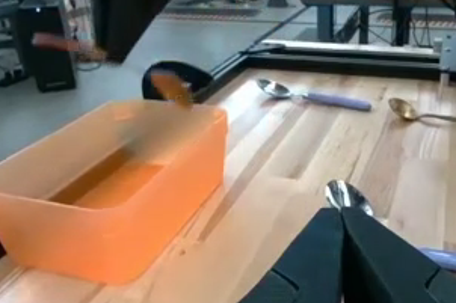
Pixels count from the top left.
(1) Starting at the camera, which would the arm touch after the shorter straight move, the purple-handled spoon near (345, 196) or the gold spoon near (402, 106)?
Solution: The purple-handled spoon.
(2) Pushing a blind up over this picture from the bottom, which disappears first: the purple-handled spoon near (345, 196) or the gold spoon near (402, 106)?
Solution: The purple-handled spoon.
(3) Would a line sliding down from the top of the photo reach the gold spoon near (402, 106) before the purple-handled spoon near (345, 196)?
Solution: Yes.
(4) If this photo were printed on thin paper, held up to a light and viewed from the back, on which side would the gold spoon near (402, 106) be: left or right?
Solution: Left.
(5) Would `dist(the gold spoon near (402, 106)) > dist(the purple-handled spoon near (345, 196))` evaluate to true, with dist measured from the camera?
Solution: Yes.
